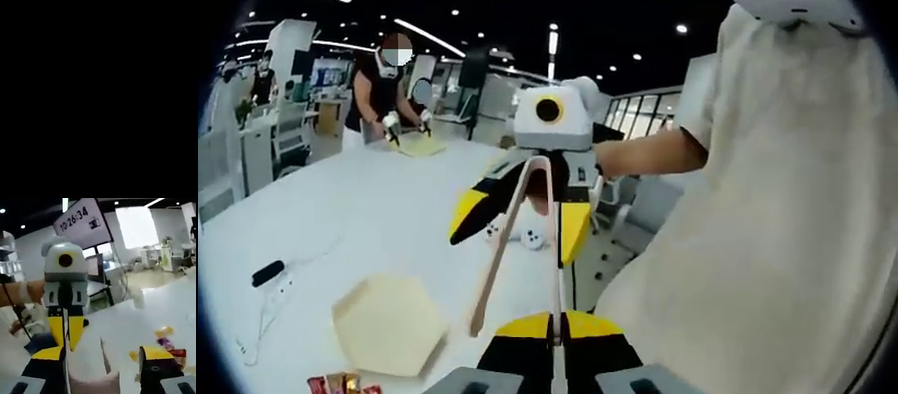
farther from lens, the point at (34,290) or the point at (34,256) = the point at (34,256)
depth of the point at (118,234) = 4.6 m
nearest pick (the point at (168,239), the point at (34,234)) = the point at (168,239)
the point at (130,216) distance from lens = 4.5 m
